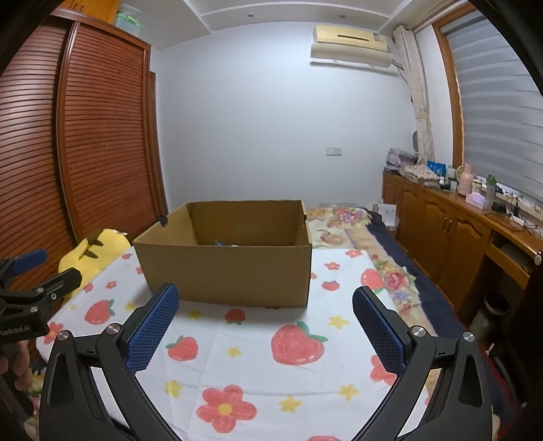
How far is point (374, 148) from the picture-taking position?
197.3 cm

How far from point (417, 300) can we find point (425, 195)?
1092mm

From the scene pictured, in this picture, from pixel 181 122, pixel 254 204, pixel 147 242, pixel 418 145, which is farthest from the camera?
pixel 181 122

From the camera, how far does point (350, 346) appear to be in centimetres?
24.6

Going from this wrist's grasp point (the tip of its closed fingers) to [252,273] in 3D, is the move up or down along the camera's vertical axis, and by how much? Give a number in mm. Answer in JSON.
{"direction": "down", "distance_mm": 37}

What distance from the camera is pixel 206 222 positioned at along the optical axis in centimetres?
54.3

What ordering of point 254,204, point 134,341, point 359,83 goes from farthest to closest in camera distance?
point 359,83 > point 254,204 > point 134,341

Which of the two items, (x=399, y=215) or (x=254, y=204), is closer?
(x=254, y=204)

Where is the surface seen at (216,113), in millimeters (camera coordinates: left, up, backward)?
(537, 1202, -1977)

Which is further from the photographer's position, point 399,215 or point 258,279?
point 399,215

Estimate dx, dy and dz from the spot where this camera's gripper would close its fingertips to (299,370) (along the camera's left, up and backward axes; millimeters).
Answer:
(-43, -154, -92)

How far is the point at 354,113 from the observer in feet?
6.081

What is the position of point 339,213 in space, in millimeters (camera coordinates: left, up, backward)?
(-525, 83, -1434)

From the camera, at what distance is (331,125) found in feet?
6.355

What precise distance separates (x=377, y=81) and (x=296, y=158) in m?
1.350

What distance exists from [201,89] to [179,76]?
14.39 inches

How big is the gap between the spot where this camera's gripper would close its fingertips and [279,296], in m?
0.215

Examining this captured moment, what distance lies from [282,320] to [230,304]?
0.098 m

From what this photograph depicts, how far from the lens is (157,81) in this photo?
5.987 ft

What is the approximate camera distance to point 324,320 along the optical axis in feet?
0.994

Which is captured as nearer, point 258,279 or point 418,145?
point 258,279

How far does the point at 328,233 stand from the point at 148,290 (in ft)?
3.457

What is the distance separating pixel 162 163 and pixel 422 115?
2.930 meters

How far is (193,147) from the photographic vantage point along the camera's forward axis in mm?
2140

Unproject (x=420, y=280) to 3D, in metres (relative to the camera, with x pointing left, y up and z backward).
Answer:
(-0.670, -0.243, -0.702)

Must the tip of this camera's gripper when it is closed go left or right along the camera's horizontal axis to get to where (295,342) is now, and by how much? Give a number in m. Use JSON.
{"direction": "right", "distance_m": 0.042}

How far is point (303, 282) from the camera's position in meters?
0.311
